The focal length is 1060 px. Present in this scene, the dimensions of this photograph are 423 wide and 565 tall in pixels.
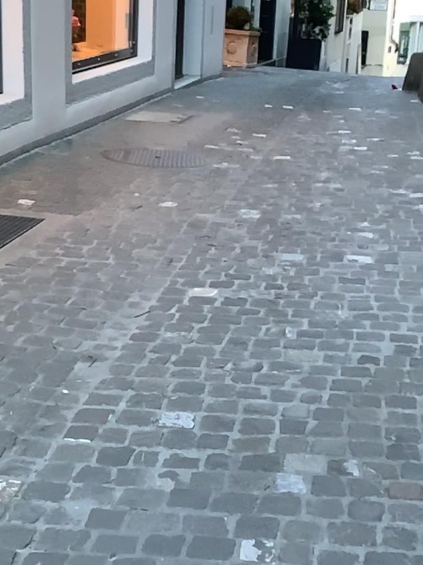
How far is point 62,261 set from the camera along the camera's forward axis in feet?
14.5

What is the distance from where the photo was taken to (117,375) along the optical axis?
324cm

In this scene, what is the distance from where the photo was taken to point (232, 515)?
96.0 inches

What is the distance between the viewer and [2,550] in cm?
229

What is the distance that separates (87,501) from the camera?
251 centimetres

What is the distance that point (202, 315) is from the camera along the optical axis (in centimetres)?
379

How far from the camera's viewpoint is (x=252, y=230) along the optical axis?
16.3 feet

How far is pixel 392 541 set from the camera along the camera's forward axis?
232 centimetres

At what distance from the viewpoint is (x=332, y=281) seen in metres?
4.21
